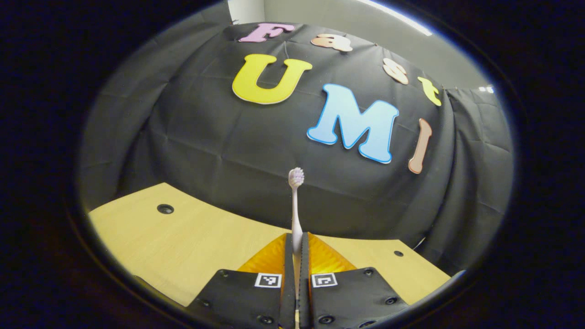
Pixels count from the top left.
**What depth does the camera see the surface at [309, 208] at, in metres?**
Close to 0.574 metres.

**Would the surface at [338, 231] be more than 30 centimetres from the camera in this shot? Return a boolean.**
true

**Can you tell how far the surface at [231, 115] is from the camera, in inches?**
19.7 inches or so.

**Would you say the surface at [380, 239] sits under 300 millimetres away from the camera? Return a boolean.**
false

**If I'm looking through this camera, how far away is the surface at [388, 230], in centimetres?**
60.9 centimetres.

